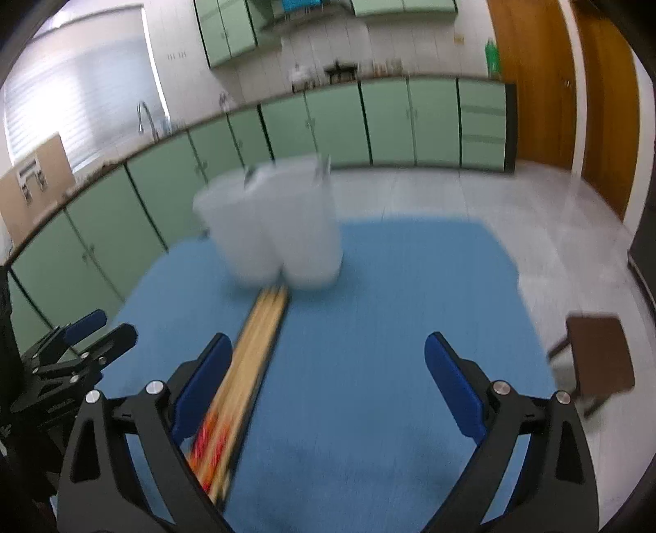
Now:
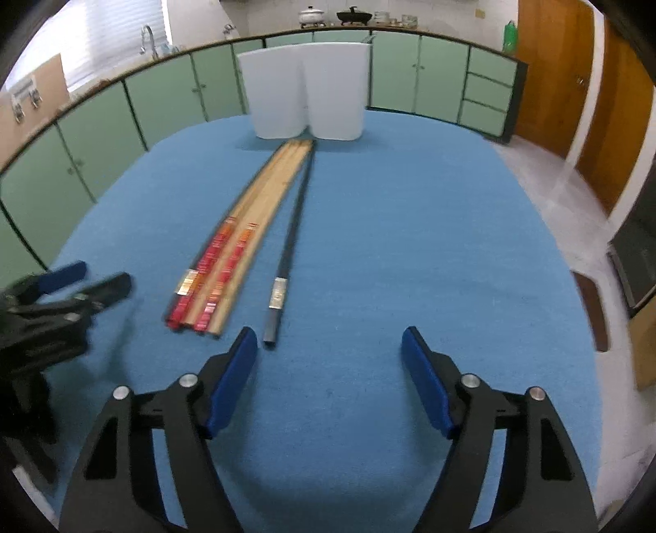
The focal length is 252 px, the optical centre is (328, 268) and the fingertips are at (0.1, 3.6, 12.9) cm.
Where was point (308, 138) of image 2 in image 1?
[283, 289]
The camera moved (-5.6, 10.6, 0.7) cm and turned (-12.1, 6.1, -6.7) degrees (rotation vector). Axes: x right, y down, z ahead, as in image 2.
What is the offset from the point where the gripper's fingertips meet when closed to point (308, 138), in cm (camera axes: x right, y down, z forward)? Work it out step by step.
Match in image 1: (283, 289)
Lens distortion: too large to triangulate
Depth by eye ≈ 27.8 cm
Right of the camera ≈ -2.4 cm
Down from the camera ≈ -15.8 cm
From the fingertips = (right, down, depth) - fingertips = (-2.4, -15.8, 27.8) - (0.1, 3.6, 12.9) = (-2.5, -19.4, 14.9) cm
Between the fingers? no
